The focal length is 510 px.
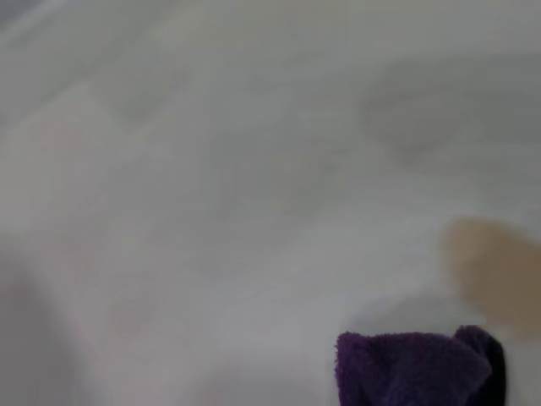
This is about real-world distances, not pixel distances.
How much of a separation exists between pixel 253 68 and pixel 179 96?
46mm

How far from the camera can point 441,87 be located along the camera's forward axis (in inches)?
9.72

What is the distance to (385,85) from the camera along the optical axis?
0.259 metres

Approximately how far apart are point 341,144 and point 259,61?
0.076 m

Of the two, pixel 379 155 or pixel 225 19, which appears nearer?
pixel 379 155

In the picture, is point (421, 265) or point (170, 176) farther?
point (170, 176)

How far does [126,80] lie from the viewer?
31.7 cm

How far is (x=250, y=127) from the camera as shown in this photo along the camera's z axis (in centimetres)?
27.7

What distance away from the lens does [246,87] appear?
28.8cm

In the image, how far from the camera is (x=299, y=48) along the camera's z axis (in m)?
0.287

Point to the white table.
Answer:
[211, 211]

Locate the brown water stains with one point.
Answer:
[494,266]

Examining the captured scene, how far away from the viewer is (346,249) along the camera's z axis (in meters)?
0.230

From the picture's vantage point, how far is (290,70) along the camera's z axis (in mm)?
283

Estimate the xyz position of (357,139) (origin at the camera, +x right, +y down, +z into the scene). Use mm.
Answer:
(40, -32, 253)

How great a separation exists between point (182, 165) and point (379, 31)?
0.415 ft

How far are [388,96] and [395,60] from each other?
0.020 metres

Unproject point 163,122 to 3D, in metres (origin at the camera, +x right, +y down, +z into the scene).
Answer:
(-0.065, -0.047, 0.297)

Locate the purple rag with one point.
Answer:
[414, 368]
